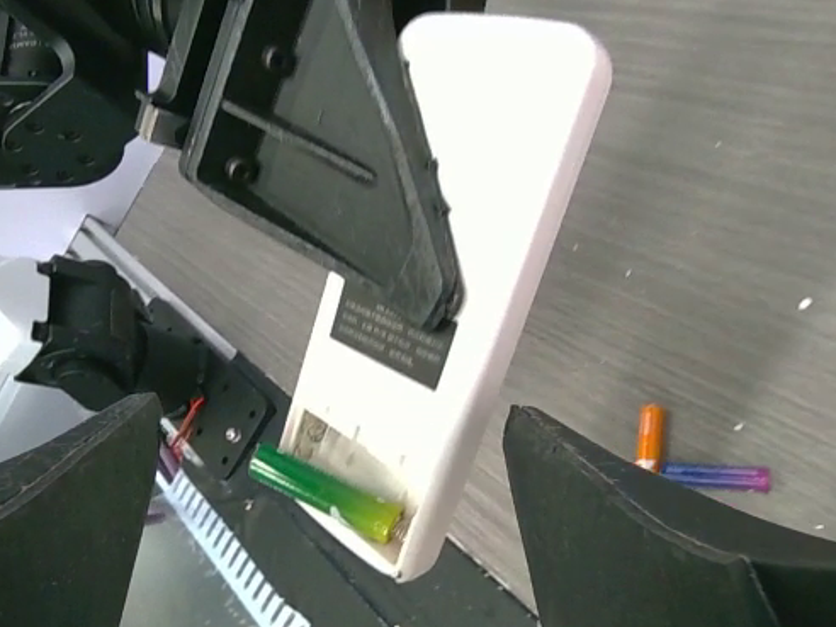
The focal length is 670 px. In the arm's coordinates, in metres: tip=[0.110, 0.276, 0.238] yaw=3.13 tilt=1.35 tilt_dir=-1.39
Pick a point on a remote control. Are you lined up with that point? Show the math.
Remote control: at (510, 223)
Spot straight below the gripper: (379, 436)
Error right in the picture ≈ 0.047 m
Error up in the picture ≈ 0.035 m
Picture right, in the arm's axes = (cos(yaw), sin(yaw)) = (cos(3.13), sin(3.13)) = (-1.000, 0.012)
Picture up, in the arm's axes = (-sin(yaw), cos(yaw)) = (-0.012, -1.000)
Move = error right · picture right + error up · picture up = 0.047 · (-1.000, 0.012) + 0.035 · (-0.012, -1.000) = (-0.047, -0.034) m
Target = tip + move = (0.110, 0.276) + (-0.047, -0.034) = (0.063, 0.242) m
Length of the move = √((-0.047)² + (-0.034)²) = 0.058 m
Lined up (within 0.02 m)? 0.058 ≥ 0.02, so no
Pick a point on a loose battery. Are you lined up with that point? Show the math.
Loose battery: at (649, 439)
Spot straight below the gripper: (379, 436)
Error right in the picture ≈ 0.012 m
Error up in the picture ≈ 0.038 m
Picture right, in the arm's axes = (cos(yaw), sin(yaw)) = (cos(3.13), sin(3.13)) = (-1.000, 0.012)
Picture up, in the arm's axes = (-sin(yaw), cos(yaw)) = (-0.012, -1.000)
Move = error right · picture right + error up · picture up = 0.012 · (-1.000, 0.012) + 0.038 · (-0.012, -1.000) = (-0.012, -0.038) m
Target = tip + move = (0.110, 0.276) + (-0.012, -0.038) = (0.098, 0.238) m
Length of the move = √((-0.012)² + (-0.038)²) = 0.040 m
Lined up (within 0.02 m)? 0.040 ≥ 0.02, so no
